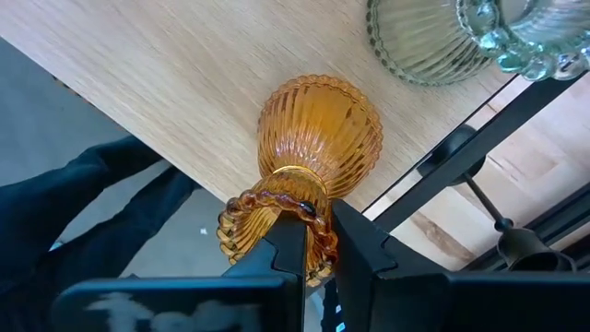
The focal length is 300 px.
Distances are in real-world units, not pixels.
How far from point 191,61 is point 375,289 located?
0.148 m

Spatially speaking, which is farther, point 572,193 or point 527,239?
point 572,193

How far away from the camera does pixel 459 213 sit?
1.094ft

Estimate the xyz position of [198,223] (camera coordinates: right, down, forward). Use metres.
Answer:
(-0.446, 0.279, 1.419)

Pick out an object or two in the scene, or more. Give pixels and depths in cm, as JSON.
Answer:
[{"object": "ribbed amber holder", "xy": [318, 138], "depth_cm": 12.5}]

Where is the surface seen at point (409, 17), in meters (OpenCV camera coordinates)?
(0.051, -0.064, 0.130)

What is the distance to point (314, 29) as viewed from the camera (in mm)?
148

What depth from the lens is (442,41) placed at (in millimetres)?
133

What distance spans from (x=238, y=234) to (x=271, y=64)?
0.093 metres

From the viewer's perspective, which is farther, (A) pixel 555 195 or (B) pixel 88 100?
(A) pixel 555 195

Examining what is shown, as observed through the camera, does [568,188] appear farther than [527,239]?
Yes

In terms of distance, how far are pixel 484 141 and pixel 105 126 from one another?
154.8 centimetres

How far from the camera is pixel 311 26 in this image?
148mm

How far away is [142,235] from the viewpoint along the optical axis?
891mm

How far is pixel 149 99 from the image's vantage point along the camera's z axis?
175 millimetres

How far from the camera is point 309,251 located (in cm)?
8.9

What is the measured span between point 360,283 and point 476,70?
4.92 inches

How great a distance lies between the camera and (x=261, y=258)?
6.5 centimetres
